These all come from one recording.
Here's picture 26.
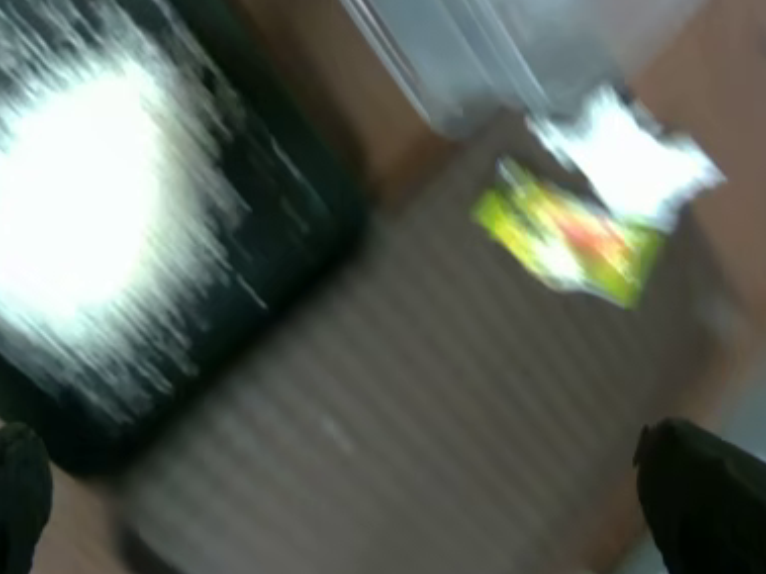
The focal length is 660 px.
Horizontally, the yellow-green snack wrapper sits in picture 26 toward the right.
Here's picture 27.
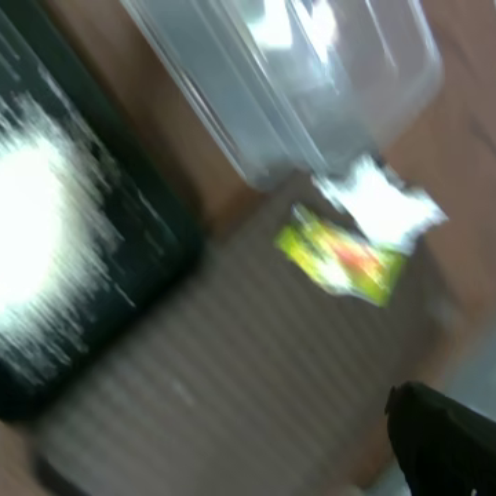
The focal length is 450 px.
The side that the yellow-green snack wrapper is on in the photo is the right.
